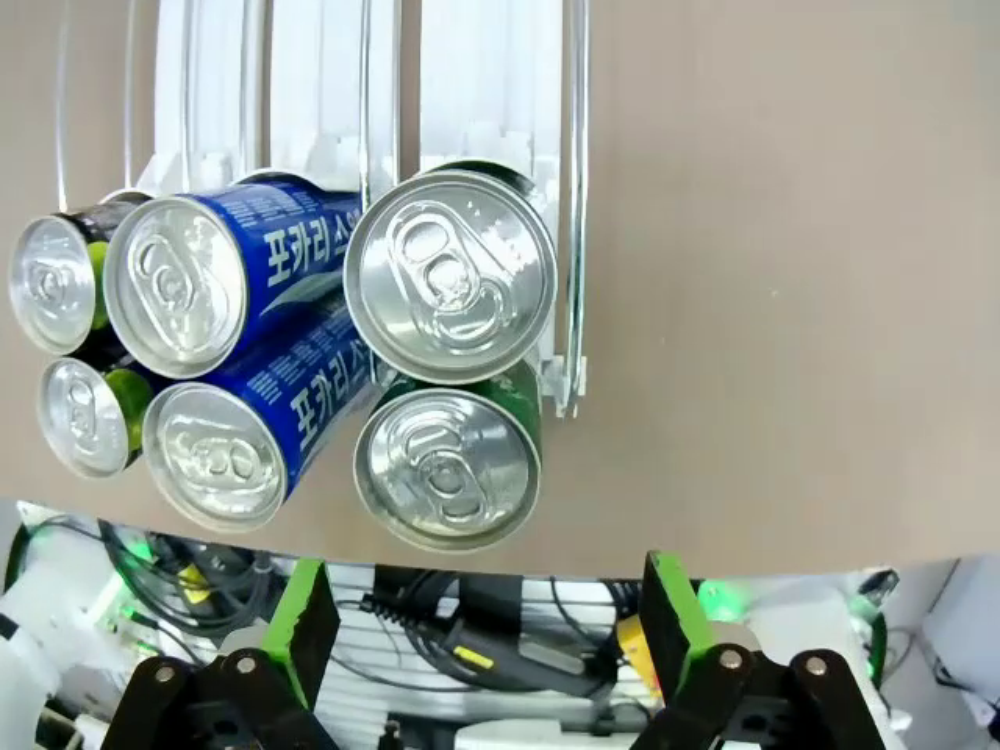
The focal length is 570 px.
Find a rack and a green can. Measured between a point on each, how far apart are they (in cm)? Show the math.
Rack: at (238, 61), depth ≈ 23.1 cm
Green can: at (446, 457), depth ≈ 14.8 cm
Difference in the image plane ≈ 21.8 cm
Depth difference = 23.1 − 14.8 = 8.3 cm
Distance = √(difference in the image plane² + depth difference²) = √(21.8² + 8.3²) = 23.3 cm
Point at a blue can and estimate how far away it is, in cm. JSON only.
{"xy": [210, 272], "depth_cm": 13.6}
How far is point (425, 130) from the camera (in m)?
0.241
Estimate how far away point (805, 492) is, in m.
0.307
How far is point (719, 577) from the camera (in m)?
0.333
